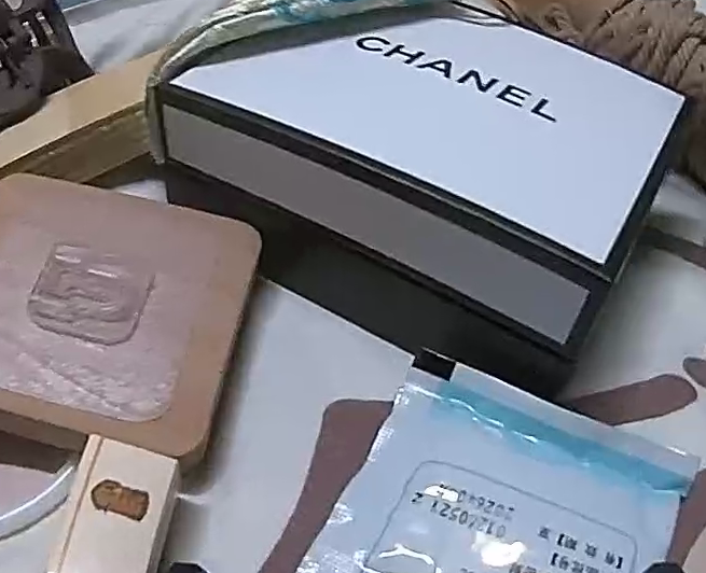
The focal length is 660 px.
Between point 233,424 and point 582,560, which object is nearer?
point 582,560

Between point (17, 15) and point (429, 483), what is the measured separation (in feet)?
0.611

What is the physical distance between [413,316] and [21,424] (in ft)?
0.290

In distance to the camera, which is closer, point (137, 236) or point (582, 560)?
point (582, 560)

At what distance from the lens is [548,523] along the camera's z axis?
12.3cm

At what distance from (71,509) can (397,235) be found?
0.082m

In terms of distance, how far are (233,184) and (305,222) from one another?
2.1cm

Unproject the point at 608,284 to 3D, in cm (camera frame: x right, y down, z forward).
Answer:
(4.6, -0.1, 11.4)

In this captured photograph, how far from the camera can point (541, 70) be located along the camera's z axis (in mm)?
163

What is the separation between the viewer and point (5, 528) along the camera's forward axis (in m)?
0.122

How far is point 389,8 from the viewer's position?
7.05 inches

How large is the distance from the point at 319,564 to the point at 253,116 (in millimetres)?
94

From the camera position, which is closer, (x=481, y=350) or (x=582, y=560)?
(x=582, y=560)

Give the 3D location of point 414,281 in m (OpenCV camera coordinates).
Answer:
(0.013, -0.001, 0.142)

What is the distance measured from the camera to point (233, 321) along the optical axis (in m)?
0.146

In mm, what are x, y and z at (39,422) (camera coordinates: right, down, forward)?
(-64, 25, 122)

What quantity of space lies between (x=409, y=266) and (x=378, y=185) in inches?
0.76

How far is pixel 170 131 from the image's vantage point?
15.6 cm

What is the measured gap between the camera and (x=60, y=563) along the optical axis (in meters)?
0.097

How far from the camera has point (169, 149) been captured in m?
0.160

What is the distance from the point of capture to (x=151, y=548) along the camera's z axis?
102 millimetres
